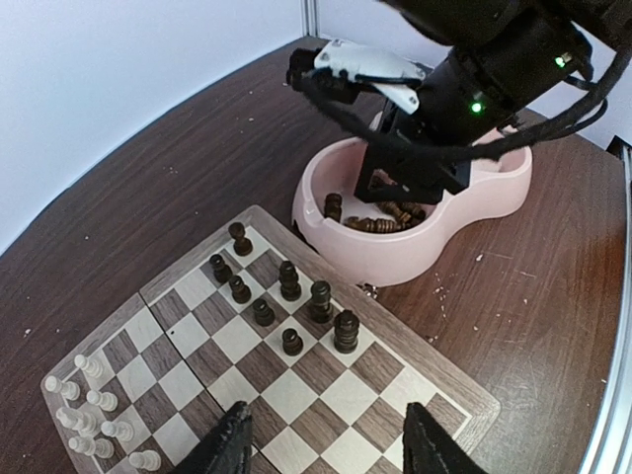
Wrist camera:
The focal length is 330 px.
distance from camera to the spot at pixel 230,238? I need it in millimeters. 301 mm
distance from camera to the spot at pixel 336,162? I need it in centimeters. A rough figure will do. 34 cm
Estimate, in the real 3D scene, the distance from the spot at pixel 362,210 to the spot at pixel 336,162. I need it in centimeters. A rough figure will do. 6 cm
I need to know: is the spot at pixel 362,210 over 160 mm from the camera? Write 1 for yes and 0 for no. 1
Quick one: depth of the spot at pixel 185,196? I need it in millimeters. 372 mm
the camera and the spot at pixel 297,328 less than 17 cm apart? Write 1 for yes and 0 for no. 0
